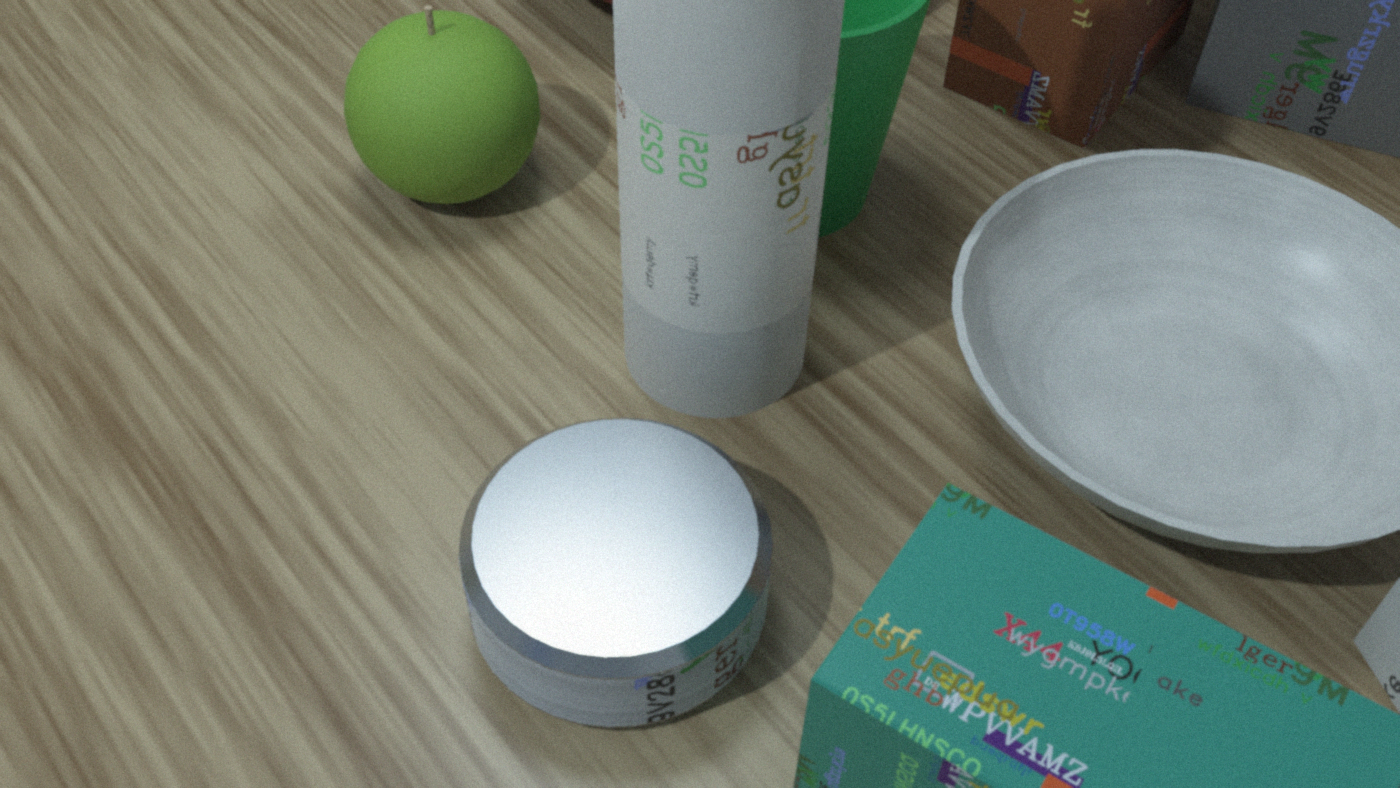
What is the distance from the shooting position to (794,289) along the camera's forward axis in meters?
0.417

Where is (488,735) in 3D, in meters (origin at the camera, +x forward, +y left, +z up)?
(0.375, 0.057, -0.092)

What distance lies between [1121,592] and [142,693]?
10.18 inches

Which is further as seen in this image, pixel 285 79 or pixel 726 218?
pixel 285 79

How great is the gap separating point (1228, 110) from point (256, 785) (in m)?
0.430

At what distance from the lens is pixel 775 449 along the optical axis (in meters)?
0.440

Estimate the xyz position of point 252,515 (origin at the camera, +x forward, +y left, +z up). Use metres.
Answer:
(0.420, 0.134, -0.036)

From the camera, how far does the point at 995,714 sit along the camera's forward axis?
11.69 inches

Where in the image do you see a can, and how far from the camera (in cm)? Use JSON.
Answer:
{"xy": [616, 571], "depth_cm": 36.8}

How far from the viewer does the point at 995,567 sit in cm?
32.1

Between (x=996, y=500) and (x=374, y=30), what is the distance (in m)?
0.326

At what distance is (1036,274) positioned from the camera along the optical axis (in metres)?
0.470

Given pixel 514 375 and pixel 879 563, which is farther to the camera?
pixel 514 375

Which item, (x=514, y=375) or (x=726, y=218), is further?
(x=514, y=375)

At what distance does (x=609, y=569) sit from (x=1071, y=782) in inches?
5.25

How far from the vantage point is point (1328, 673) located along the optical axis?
0.392 m

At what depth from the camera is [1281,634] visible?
0.400 metres

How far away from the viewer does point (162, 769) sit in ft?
1.204
